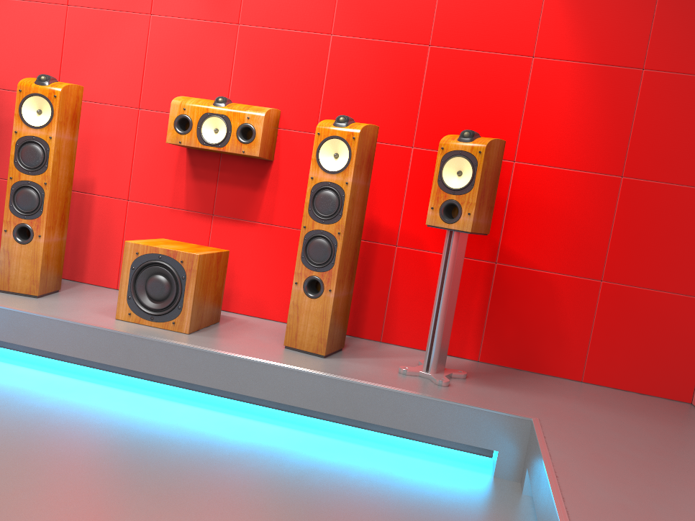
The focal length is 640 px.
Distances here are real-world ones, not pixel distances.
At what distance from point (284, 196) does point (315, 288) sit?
0.68 meters

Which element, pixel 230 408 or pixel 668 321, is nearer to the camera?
pixel 230 408

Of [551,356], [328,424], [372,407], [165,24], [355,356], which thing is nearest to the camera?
[372,407]

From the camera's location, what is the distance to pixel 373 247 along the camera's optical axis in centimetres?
325

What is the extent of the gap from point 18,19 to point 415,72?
2.25 metres

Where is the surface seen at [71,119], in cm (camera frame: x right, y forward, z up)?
(-134, 311, 69)

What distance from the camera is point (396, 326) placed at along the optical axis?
3.25m

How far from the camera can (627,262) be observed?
301 centimetres

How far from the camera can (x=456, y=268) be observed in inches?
107

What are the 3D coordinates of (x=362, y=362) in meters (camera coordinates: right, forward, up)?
(0.07, 2.81, -0.45)

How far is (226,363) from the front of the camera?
2.60 metres

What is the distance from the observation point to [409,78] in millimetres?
3159

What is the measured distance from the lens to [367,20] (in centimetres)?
318

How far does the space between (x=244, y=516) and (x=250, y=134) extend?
2.06m

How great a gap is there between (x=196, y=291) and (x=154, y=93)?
126 cm

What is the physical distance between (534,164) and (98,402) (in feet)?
7.27

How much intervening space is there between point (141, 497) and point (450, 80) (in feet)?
7.53

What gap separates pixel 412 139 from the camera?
3175mm

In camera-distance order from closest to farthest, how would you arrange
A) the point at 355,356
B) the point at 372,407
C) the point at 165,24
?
1. the point at 372,407
2. the point at 355,356
3. the point at 165,24

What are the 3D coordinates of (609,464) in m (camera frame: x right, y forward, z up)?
(0.83, 2.02, -0.65)

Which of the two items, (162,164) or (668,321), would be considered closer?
(668,321)

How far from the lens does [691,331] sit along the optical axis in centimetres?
297

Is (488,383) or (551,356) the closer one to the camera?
(488,383)
